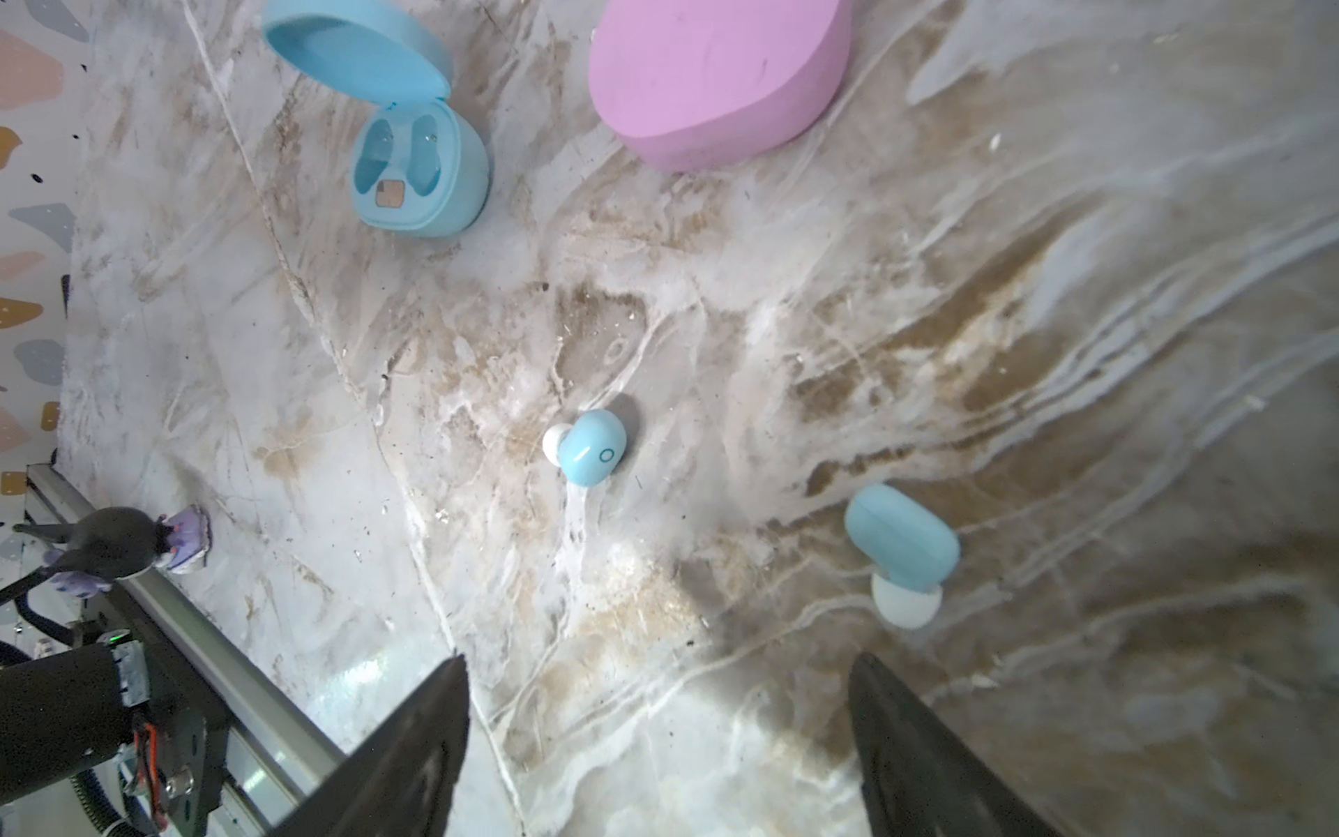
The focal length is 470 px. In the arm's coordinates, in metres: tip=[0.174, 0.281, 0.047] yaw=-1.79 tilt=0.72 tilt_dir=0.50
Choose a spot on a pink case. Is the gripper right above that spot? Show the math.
Pink case: at (713, 77)
Where the gripper would land: (716, 625)
Gap right in the picture ~ 0.012 m
Gap up in the picture ~ 0.116 m
Picture right, in the arm's axes = (cos(yaw), sin(yaw)) = (cos(-1.79), sin(-1.79)) = (-0.217, -0.976)
Picture up, in the arm's axes = (-sin(yaw), cos(yaw)) = (0.976, -0.217)
Move = gap right * picture right + gap up * picture up = 0.012 * (-0.217, -0.976) + 0.116 * (0.976, -0.217) = (0.111, -0.037) m
New position = tip + move = (0.174, 0.281) + (0.111, -0.037) = (0.285, 0.244) m
Distance to move = sqrt(0.111**2 + (-0.037)**2) = 0.117 m
Lined up (within 0.02 m)? 0.117 >= 0.02, so no
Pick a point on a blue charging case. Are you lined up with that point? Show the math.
Blue charging case: at (356, 44)
Where the gripper would land: (716, 625)
Gap right in the picture ~ -0.095 m
Gap up in the picture ~ 0.155 m
Picture right, in the arm's axes = (cos(yaw), sin(yaw)) = (cos(-1.79), sin(-1.79)) = (-0.217, -0.976)
Picture up, in the arm's axes = (-sin(yaw), cos(yaw)) = (0.976, -0.217)
Move = gap right * picture right + gap up * picture up = -0.095 * (-0.217, -0.976) + 0.155 * (0.976, -0.217) = (0.172, 0.059) m
New position = tip + move = (0.174, 0.281) + (0.172, 0.059) = (0.346, 0.340) m
Distance to move = sqrt(0.172**2 + 0.059**2) = 0.182 m
Lined up (within 0.02 m)? 0.182 >= 0.02, so no
